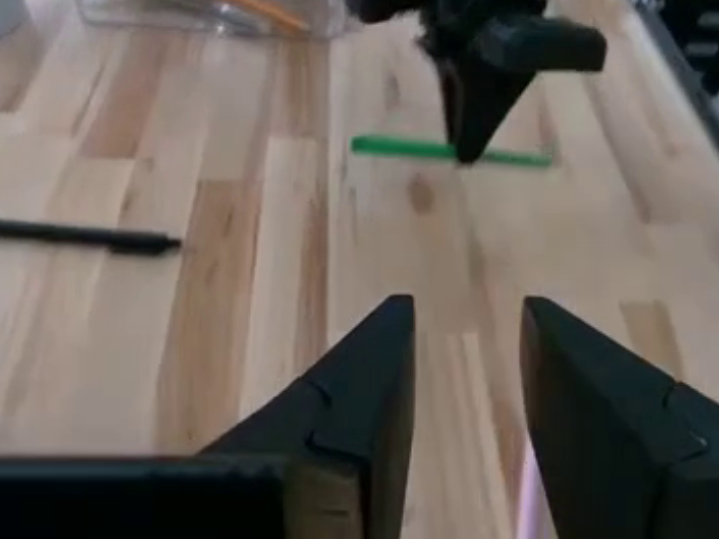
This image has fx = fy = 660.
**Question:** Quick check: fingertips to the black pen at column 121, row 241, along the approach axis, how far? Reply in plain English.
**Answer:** The gripper's remaining advance to be level with the black pen at column 121, row 241 is 27.0 cm.

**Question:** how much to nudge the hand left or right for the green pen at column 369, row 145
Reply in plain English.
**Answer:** The lateral offset of the green pen at column 369, row 145 from the gripper fingertips is 4.8 cm left.

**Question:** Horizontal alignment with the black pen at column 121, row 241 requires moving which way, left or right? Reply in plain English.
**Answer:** Measured against the claw, the black pen at column 121, row 241 lies left.

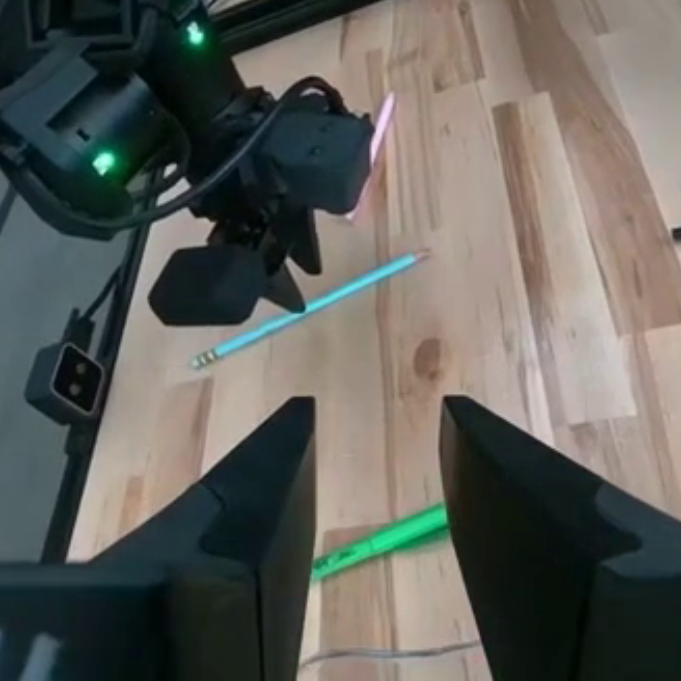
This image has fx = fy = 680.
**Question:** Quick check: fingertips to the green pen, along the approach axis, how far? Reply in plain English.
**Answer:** The gripper's remaining advance to be level with the green pen is 19.3 cm.

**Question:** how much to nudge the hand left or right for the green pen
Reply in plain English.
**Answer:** The lateral offset of the green pen from the gripper fingertips is 3.4 cm right.

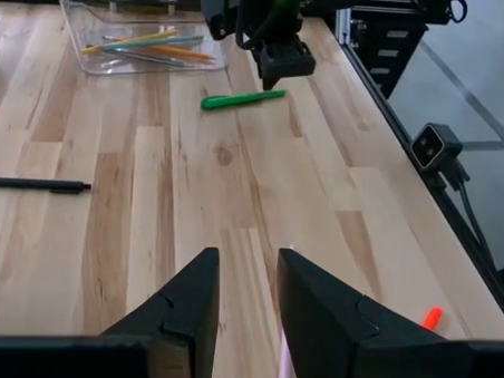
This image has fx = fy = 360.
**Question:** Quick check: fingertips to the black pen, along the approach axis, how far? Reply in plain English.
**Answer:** The gripper's remaining advance to be level with the black pen is 27.9 cm.

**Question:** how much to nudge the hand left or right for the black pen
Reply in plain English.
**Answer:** The lateral offset of the black pen from the gripper fingertips is 19.1 cm left.

